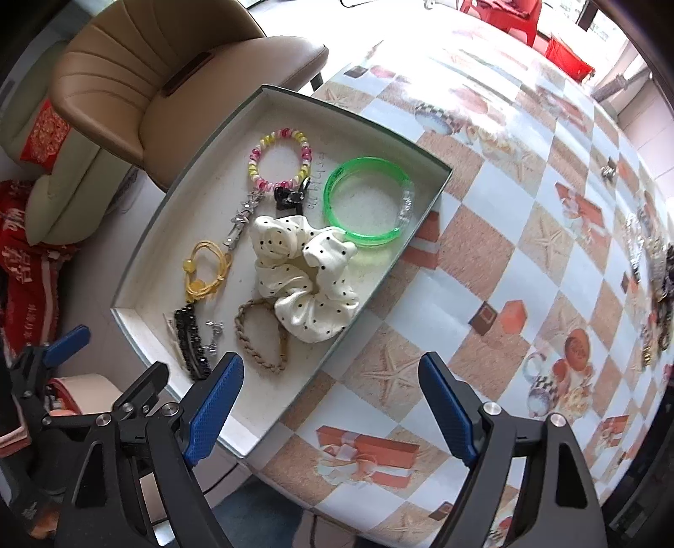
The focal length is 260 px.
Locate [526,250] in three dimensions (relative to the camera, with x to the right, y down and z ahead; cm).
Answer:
(18.4, -3.5, 19.0)

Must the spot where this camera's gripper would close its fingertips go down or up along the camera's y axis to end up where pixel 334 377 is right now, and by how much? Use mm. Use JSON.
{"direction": "down", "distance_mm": 38}

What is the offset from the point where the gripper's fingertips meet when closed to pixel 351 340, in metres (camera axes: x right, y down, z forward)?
(0.016, 0.006, 0.078)

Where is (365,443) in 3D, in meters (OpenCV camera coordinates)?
(0.031, 0.136, 0.197)

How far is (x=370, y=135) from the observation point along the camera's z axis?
7.68 inches

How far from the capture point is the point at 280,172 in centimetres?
22.1

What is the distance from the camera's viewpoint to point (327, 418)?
0.20m

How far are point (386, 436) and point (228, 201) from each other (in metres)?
0.26

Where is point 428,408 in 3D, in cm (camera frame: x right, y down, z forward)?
(8.3, 10.2, 19.3)

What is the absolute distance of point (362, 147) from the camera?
8.24 inches

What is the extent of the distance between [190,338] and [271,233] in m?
0.13

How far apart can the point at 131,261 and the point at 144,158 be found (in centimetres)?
41.1

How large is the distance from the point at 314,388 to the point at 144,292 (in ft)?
0.70

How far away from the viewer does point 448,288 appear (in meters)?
0.20

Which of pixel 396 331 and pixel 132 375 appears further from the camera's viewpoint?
pixel 132 375

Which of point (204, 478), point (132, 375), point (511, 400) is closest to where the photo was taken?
point (511, 400)

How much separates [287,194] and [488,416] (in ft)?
0.66

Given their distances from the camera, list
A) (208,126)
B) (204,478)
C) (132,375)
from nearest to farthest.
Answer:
(208,126) < (204,478) < (132,375)

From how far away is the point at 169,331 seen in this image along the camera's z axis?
0.743ft

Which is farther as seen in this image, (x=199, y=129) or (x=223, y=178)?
(x=199, y=129)

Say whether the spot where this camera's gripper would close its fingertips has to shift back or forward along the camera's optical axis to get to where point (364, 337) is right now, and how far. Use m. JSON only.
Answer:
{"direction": "forward", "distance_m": 0.077}

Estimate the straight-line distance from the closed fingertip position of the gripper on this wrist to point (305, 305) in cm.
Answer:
6.2

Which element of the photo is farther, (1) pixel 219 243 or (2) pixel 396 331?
(1) pixel 219 243

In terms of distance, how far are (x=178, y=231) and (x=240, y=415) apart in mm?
195

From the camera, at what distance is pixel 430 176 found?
0.19 m

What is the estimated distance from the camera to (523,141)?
19.5 centimetres

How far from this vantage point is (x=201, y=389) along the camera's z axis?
88 mm
